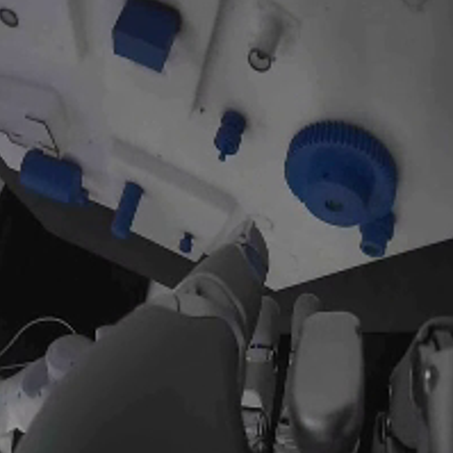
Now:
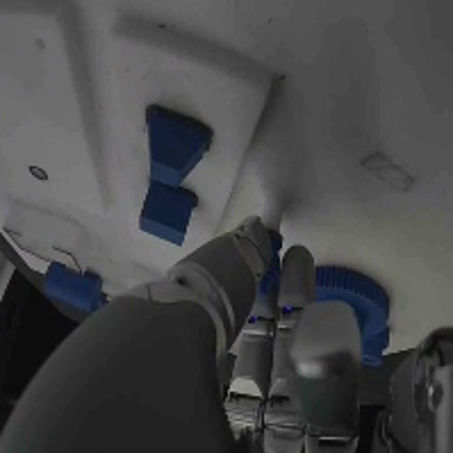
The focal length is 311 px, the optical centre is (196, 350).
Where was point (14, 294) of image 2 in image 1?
[1, 217]
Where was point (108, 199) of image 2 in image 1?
[83, 45]
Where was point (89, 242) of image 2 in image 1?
[67, 116]
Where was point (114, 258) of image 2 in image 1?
[94, 136]
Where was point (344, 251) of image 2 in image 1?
[348, 98]
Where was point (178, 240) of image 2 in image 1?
[157, 65]
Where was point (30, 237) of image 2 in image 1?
[2, 109]
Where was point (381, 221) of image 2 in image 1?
[392, 53]
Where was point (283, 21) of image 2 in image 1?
out of view
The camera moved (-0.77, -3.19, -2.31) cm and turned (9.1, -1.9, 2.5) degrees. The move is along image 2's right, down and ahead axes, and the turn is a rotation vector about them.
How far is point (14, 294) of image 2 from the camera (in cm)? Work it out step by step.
In image 1: (1, 217)
Lens distortion: too large to triangulate
Depth ≈ 151.8 cm
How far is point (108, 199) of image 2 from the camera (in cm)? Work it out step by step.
In image 1: (83, 45)
Lens distortion: too large to triangulate
Depth ≈ 16.9 cm
